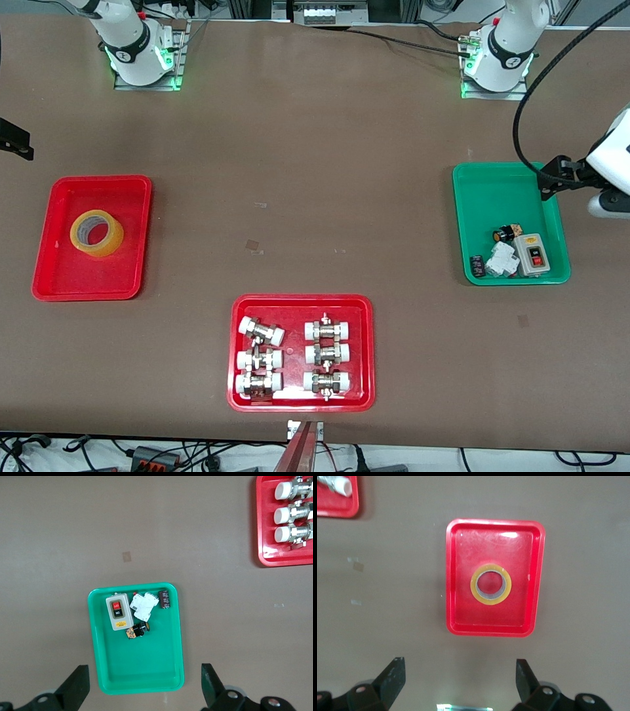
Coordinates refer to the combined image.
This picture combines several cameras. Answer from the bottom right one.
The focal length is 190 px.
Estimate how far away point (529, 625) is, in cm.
57.4
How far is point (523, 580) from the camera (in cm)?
56.4
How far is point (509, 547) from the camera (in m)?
0.54
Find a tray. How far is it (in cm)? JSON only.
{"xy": [456, 622], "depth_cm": 59.4}
